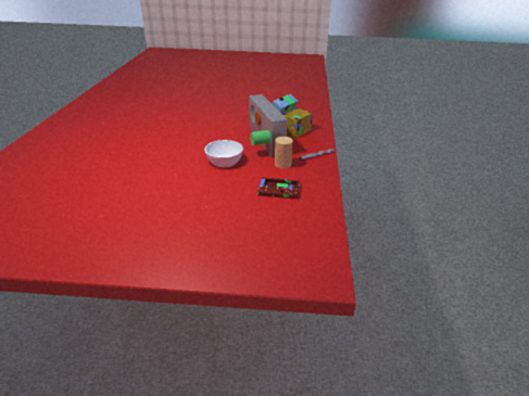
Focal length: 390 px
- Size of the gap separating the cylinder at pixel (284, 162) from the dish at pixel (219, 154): 71mm
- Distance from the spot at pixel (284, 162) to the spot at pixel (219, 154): 154mm
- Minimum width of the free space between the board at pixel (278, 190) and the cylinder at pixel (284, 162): 58mm
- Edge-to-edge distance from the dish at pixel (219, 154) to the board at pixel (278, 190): 77mm
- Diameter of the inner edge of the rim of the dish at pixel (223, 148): 79mm
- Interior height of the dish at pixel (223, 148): 30mm
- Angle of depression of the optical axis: 35 degrees
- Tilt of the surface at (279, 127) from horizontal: 90 degrees
